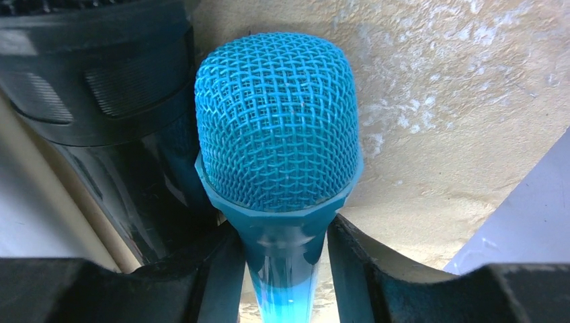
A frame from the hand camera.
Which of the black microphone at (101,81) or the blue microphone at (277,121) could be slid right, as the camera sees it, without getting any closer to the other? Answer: The blue microphone.
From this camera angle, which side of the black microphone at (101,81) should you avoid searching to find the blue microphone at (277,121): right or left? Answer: Left.
